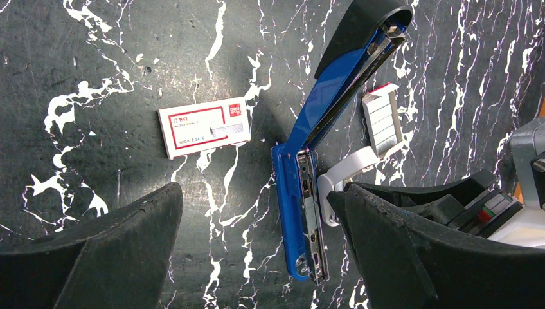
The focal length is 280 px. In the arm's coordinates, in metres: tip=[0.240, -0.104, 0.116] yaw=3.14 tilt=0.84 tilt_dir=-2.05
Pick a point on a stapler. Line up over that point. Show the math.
Stapler: at (367, 38)
Spot straight below the gripper: (208, 160)
Offset right in the picture ≈ 0.054 m
Offset up in the picture ≈ 0.080 m
Picture right, in the arm's axes = (cos(yaw), sin(yaw)) = (cos(3.14), sin(3.14)) = (-1.000, 0.002)
Picture up, in the arm's axes = (-sin(yaw), cos(yaw)) = (-0.002, -1.000)
Move = offset right × picture right + offset up × picture up = 0.054 × (-1.000, 0.002) + 0.080 × (-0.002, -1.000) = (-0.054, -0.080) m
New position = tip + move = (0.240, -0.104) + (-0.054, -0.080) = (0.186, -0.184) m
Distance to move = √((-0.054)² + (-0.080)²) = 0.097 m
Lined up already (within 0.02 m)? 0.097 ≥ 0.02, so no
